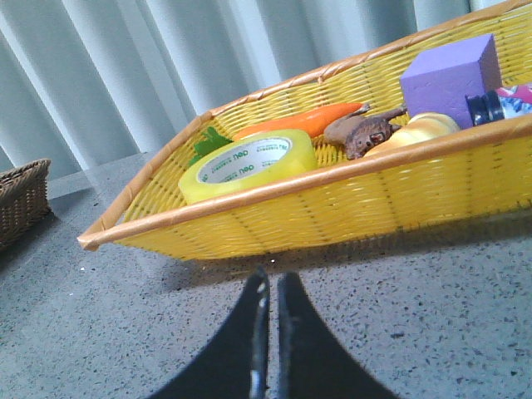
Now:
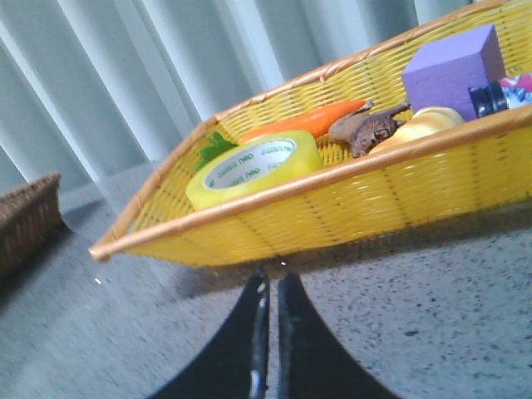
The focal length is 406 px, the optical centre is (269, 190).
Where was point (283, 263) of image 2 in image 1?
[272, 261]
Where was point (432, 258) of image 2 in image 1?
[421, 262]
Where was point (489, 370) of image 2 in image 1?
[471, 375]
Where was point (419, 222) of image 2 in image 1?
[410, 226]
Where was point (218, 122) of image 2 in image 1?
[213, 117]
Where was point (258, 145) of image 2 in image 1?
[254, 142]
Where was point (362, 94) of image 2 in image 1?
[358, 96]
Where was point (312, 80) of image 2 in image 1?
[310, 80]
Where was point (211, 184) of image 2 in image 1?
[204, 179]
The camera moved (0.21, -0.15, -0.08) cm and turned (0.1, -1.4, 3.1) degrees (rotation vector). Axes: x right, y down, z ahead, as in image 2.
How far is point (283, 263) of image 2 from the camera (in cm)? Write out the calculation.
Same point in image 1: (272, 261)
Lens distortion: small
Corrected for the turn = (272, 261) rotated by (-0.1, 1.4, -3.1) degrees = (286, 261)
Parallax in x = 286 - 283 = 3 px, too small to triangulate
Depth by eye ≈ 28.9 cm
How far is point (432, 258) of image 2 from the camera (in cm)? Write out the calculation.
Same point in image 1: (421, 262)
Lens distortion: small
Corrected for the turn = (421, 262) rotated by (-0.1, 1.4, -3.1) degrees = (436, 255)
Parallax in x = 436 - 432 = 4 px, too small to triangulate
Depth by eye ≈ 23.2 cm
